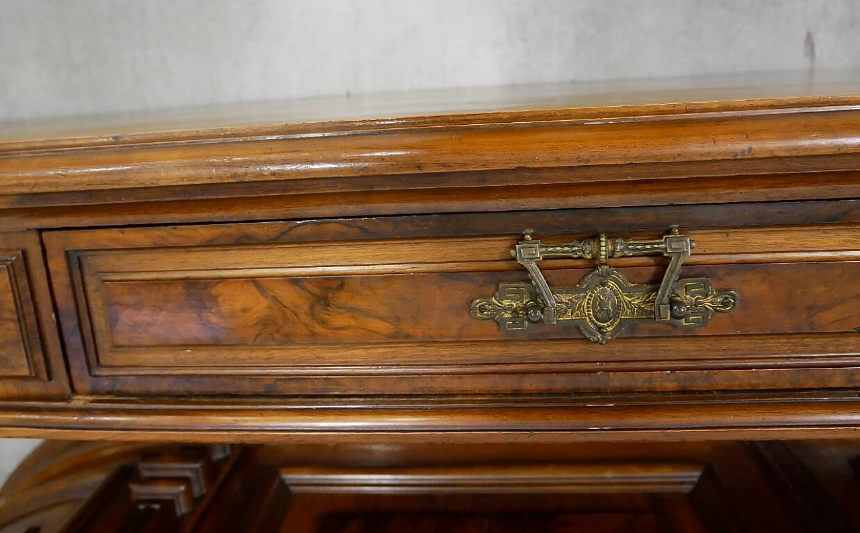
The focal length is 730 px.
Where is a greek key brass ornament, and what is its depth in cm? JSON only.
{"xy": [604, 291], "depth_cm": 42.1}
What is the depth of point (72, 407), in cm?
46.8
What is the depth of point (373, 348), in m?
0.449
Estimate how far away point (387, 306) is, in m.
0.440
